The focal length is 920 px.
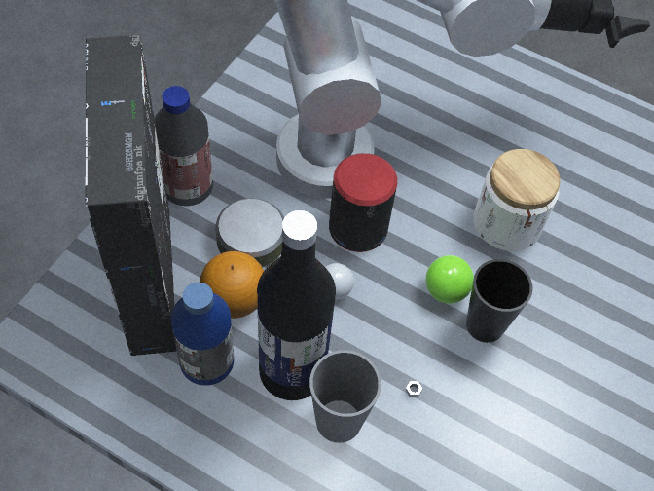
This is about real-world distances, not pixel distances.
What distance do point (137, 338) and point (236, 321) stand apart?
122 millimetres

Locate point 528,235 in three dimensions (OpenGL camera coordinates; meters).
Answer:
(0.244, 0.012, -1.106)

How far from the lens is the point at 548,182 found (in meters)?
1.068

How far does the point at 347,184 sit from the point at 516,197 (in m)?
0.195

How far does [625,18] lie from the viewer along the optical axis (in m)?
1.032

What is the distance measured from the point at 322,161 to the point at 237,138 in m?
0.137

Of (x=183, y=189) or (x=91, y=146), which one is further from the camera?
(x=183, y=189)

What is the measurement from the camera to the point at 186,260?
1.108 metres

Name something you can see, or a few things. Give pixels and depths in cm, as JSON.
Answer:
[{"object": "can", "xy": [251, 229], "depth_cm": 109.5}, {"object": "jar", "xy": [517, 200], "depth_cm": 105.3}, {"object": "box", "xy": [128, 192], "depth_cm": 79.0}, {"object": "ball", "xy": [450, 279], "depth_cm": 105.2}]

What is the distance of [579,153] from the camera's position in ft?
4.026

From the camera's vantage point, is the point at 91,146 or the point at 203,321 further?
the point at 203,321

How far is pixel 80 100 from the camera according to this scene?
2.093 m

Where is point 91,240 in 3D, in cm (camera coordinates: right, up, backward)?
(-28.6, 0.7, -111.6)

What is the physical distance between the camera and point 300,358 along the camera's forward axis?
3.037 ft

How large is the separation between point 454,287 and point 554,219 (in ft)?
0.657

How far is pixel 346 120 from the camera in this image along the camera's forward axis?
1.052 metres

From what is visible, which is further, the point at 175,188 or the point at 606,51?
the point at 606,51

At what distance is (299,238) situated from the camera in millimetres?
778
